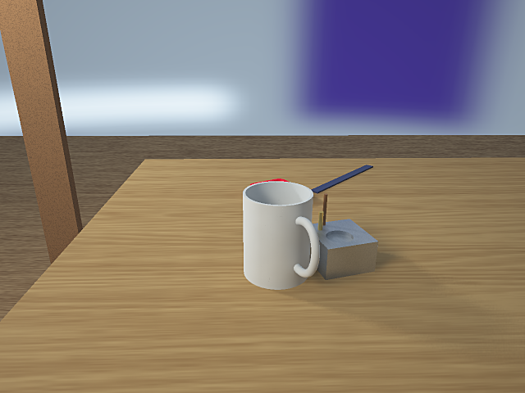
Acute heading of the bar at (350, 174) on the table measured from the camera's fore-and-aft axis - 41°
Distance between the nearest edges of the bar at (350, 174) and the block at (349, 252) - 22.3 centimetres
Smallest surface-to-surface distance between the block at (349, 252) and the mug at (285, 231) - 1.0 centimetres
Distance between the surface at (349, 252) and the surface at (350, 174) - 43.2 centimetres
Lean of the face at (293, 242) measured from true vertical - 0°
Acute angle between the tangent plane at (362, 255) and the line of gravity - 0°
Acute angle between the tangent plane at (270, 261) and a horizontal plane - 90°
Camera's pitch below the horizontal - 21°
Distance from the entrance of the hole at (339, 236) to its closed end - 0.5 centimetres
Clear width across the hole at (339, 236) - 3.6 centimetres
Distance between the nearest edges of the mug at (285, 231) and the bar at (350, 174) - 26.4 centimetres
